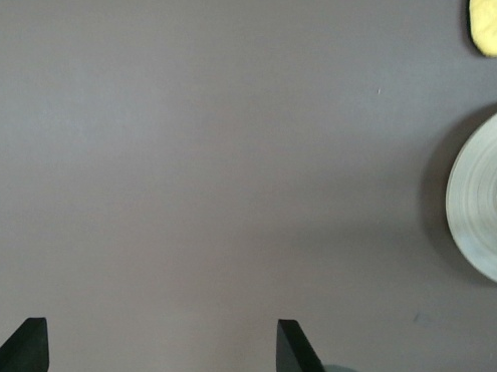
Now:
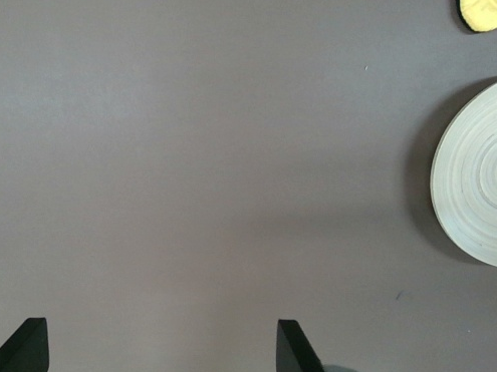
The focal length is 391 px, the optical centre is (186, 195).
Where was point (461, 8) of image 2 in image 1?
[472, 33]
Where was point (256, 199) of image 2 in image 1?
[271, 218]
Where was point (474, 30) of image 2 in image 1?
[486, 55]
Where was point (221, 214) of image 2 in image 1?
[236, 233]
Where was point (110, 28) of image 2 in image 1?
[131, 54]
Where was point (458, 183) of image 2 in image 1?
[474, 205]
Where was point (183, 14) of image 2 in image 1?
[200, 40]
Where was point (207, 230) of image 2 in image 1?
[222, 248]
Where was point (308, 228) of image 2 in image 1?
[323, 248]
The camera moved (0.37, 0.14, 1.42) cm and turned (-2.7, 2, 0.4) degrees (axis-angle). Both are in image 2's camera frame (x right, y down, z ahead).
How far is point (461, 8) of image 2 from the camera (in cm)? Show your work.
In image 1: (472, 33)
Lens distortion: small
Corrected for the turn = (472, 33) rotated by (2.7, -2, -0.4) degrees = (456, 13)
Shift in x = 456 − 461 = -5 px, too small to triangulate
Depth ≈ 55.5 cm
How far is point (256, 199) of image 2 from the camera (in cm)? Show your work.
In image 1: (271, 218)
Lens distortion: small
Corrected for the turn = (271, 218) rotated by (2.7, -2, -0.4) degrees = (257, 199)
Shift in x = 257 − 256 = 1 px, too small to triangulate
Depth ≈ 62.6 cm
